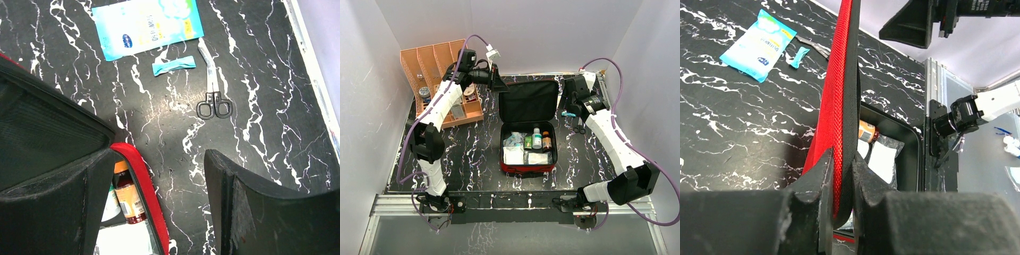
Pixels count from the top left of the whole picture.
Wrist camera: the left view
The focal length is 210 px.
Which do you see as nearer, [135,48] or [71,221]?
[71,221]

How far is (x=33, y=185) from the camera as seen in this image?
82 mm

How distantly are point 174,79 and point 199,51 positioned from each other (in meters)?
0.066

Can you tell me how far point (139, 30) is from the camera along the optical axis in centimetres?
35.4

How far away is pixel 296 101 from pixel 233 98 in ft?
0.373

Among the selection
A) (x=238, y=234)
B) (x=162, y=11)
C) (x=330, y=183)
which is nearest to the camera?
(x=238, y=234)

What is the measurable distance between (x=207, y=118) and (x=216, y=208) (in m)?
0.264

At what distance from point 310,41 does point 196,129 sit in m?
0.255

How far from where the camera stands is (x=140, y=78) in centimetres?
37.0

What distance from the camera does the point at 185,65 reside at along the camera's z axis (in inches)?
14.17

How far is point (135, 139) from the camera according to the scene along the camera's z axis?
373 mm

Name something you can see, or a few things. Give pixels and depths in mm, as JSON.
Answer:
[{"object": "blue wipe packet", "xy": [148, 26], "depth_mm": 353}, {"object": "small teal wrapper", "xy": [174, 65], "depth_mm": 361}]

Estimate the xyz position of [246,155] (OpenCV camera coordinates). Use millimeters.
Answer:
(137, 47, 373)

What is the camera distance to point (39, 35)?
0.368 meters

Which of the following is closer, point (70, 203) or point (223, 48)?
point (70, 203)

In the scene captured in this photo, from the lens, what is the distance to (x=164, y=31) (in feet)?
1.162

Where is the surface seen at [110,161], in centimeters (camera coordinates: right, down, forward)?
(-4.0, 2.1, 13.8)

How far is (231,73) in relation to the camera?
1.209 feet
